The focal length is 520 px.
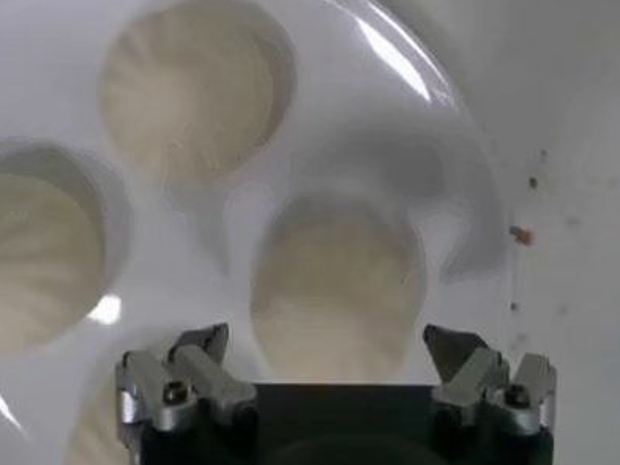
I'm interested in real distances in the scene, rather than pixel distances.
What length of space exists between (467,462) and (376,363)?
13.1cm

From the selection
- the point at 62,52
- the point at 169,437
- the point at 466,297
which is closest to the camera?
the point at 169,437

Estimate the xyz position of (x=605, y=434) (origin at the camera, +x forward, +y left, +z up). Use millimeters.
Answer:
(287, -162, -110)

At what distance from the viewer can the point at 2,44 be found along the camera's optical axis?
0.741ft

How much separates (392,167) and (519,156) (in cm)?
7.2

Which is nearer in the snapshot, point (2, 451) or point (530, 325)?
point (2, 451)

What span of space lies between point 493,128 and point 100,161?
0.650ft

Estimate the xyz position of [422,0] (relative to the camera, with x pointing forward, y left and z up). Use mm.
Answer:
(261, -57, 119)

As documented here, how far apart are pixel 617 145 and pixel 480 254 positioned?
0.100 m

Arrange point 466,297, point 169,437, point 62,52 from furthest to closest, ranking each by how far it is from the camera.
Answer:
point 466,297 → point 62,52 → point 169,437

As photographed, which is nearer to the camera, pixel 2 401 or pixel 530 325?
pixel 2 401

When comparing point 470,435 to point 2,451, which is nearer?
point 470,435

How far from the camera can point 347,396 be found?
6.24 inches

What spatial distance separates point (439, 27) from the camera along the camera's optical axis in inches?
10.34

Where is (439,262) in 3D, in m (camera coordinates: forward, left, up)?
(0.263, -0.066, -0.015)

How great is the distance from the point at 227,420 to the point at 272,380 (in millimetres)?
117

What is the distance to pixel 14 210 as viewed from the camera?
0.777 feet

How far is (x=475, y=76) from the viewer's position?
266mm

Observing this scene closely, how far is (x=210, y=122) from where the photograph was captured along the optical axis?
0.247 meters

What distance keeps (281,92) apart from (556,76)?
0.148 meters

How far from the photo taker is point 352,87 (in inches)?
9.87

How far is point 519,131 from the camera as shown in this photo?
27.2cm

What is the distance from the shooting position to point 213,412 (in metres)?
0.148
